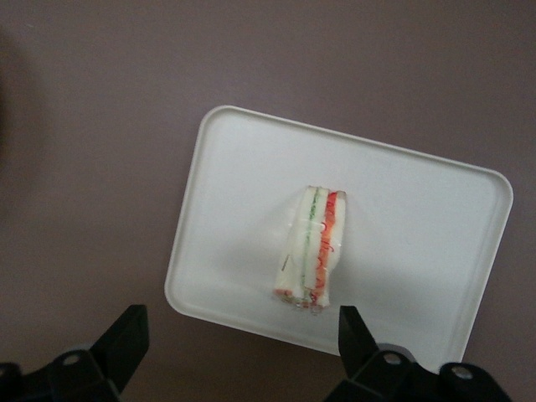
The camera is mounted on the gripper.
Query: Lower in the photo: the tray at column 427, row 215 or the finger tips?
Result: The finger tips.
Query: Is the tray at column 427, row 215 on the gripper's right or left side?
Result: Right.
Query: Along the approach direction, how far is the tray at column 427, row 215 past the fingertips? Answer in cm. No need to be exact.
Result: 23cm.
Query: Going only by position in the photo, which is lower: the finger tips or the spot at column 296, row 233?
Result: The finger tips.
